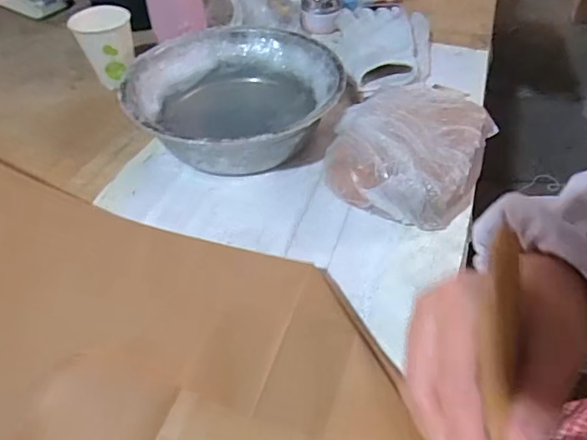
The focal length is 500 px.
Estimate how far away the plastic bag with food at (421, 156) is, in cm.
49.8
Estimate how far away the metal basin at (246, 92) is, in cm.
55.6
